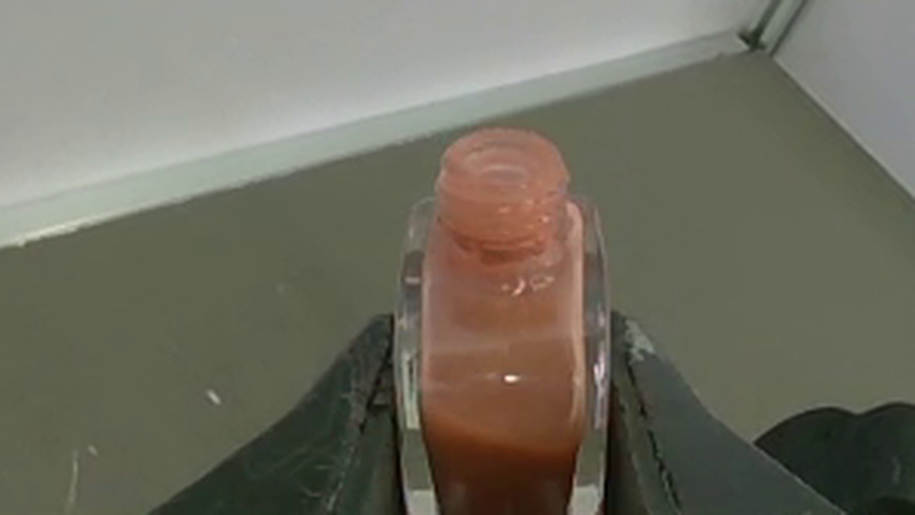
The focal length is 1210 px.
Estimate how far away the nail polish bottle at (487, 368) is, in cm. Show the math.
Actual span ~ 1.9 cm
Opposite edges: (398, 368), (605, 368)
Span in pixels = 605 - 398 = 207 px
Distance = focal length * actual span / span in pixels = 1210 * 1.9 / 207 = 11.1 cm
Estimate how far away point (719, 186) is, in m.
0.821
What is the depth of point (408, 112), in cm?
77.0
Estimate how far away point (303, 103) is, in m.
0.713
